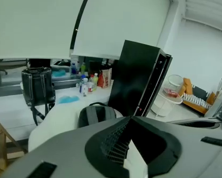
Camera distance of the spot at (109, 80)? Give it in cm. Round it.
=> 110 cm.
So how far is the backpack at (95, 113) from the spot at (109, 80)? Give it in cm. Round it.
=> 59 cm.
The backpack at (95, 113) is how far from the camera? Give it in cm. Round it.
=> 59 cm.
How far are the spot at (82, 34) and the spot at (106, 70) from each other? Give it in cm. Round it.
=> 50 cm.
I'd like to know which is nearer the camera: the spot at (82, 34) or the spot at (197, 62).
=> The spot at (82, 34).
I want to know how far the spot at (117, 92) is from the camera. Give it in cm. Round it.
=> 85 cm.
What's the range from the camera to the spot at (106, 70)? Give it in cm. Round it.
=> 101 cm.
